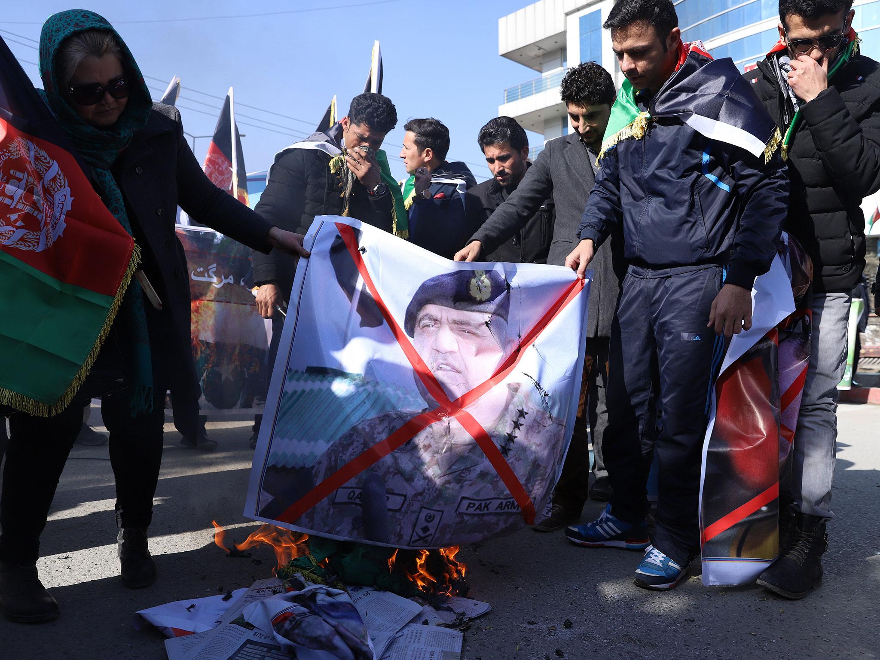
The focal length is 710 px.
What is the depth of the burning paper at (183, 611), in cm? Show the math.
Edges: (134, 614), (244, 593)
True size ~ 34.1 cm
Apparent size = sqrt((244 - 134)**2 + (614 - 593)**2) = 112 px
Depth = focal length * true size / apparent size = 710 * 34.1 / 112 = 216.2 cm
